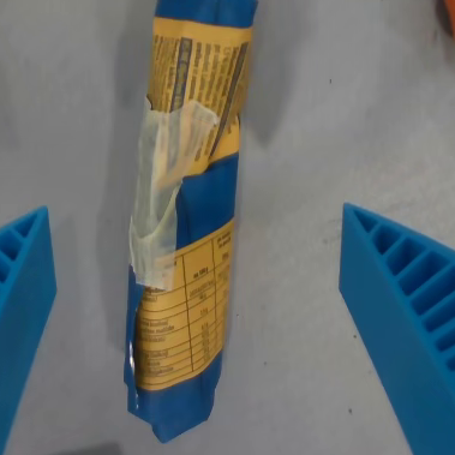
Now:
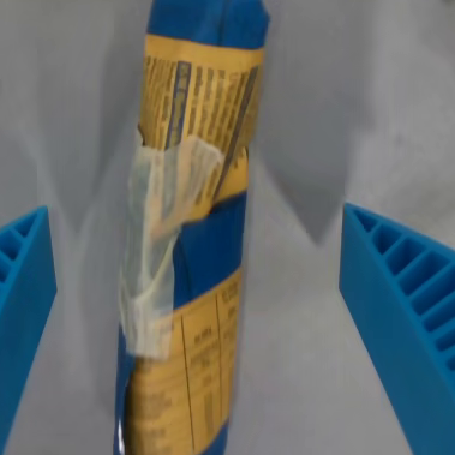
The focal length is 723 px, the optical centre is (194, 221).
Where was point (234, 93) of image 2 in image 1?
[228, 64]
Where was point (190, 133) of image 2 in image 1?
[191, 98]
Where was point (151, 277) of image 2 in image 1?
[158, 220]
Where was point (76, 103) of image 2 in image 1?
[94, 76]
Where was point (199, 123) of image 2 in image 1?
[199, 89]
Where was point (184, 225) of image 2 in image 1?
[185, 177]
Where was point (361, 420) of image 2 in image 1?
[338, 357]
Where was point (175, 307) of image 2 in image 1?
[177, 247]
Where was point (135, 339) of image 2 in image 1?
[143, 271]
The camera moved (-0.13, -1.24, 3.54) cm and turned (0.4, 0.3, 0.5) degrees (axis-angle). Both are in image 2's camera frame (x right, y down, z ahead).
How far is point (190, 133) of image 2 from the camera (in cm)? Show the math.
Same point in image 1: (191, 98)
Lens distortion: small
Without the rotation = (191, 98) rotated by (-0.4, -0.3, -0.5) degrees = (186, 103)
Parallax in y = 103 − 133 = -30 px
Pixels from centre = 103 − 221 = -118 px
Depth = (focal length × move down − pixels from centre × move ahead) ÷ parallax = (723 × (-1.24) − (-118) × 3.54) ÷ (-30) = (-896.52 − (-417.72)) ÷ (-30) = -478.8 ÷ (-30) = 16.0 cm
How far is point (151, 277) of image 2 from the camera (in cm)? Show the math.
Same point in image 1: (158, 220)
Lens distortion: small
Without the rotation = (158, 220) rotated by (-0.4, -0.3, -0.5) degrees = (154, 225)
Parallax in y = 225 − 277 = -52 px
Pixels from centre = 225 − 221 = 4 px
Depth = (focal length × move down − pixels from centre × move ahead) ÷ parallax = (723 × (-1.24) − 4 × 3.54) ÷ (-52) = (-896.52 − 14.16) ÷ (-52) = -910.68 ÷ (-52) = 17.5 cm
